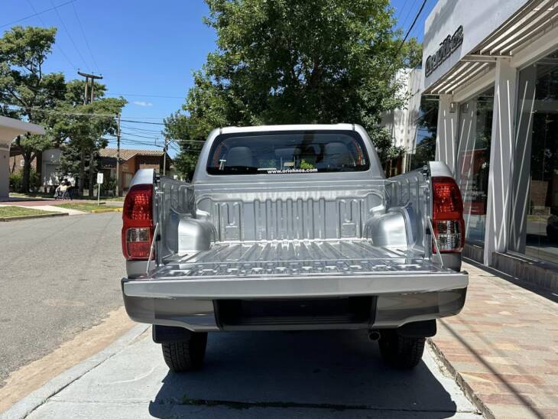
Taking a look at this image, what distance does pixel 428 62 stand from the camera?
1153cm

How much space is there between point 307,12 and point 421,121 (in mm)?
5618

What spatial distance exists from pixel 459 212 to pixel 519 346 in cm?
199

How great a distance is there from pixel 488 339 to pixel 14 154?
184ft

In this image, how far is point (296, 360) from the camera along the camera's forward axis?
427 centimetres

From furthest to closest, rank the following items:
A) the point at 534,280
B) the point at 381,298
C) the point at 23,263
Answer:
1. the point at 23,263
2. the point at 534,280
3. the point at 381,298

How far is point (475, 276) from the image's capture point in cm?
792

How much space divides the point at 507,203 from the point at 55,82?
38.9 m

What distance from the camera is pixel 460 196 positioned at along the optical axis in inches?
126

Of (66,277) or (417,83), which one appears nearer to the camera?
(66,277)

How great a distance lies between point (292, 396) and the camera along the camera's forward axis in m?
3.51

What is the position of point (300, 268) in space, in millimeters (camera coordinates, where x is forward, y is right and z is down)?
(2902, 124, 349)

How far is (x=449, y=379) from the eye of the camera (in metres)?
3.83

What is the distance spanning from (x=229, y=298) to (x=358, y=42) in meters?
13.4

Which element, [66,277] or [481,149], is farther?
[481,149]

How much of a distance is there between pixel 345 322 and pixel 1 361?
315cm

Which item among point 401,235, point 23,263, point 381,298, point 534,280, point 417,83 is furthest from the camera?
point 417,83

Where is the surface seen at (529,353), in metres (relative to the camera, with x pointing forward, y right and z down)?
(4.18, 2.12, 1.22)

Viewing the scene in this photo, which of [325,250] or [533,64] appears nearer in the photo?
[325,250]

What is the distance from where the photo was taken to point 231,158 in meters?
4.78

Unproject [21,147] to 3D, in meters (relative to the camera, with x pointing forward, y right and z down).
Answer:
(37.47, -19.55, -4.73)

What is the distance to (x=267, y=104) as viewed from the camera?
51.3 ft

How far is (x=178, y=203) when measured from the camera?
3.70 meters
